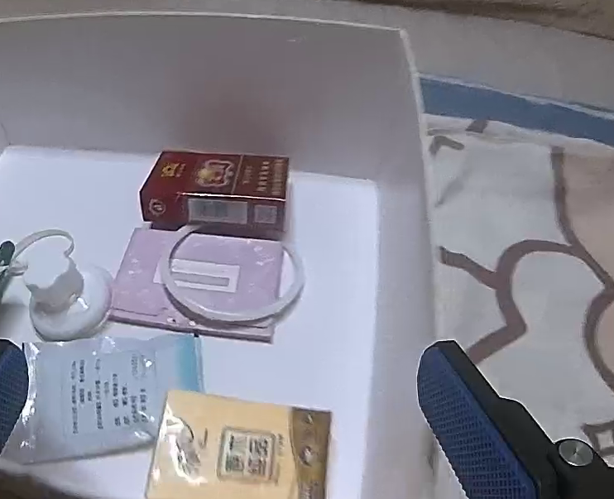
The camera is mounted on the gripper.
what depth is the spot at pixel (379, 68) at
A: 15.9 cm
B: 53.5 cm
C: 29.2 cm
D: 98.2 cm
C
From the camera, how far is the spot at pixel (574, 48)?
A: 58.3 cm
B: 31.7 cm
A
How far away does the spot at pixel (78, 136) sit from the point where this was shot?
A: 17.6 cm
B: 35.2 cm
B
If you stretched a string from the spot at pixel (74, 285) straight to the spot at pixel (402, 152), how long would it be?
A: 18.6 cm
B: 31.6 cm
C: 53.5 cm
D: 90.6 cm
A
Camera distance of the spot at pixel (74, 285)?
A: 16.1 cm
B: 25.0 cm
B
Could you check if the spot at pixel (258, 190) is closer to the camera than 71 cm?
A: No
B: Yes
B
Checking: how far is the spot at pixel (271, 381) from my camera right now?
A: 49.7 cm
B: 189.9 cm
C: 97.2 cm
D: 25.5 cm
D
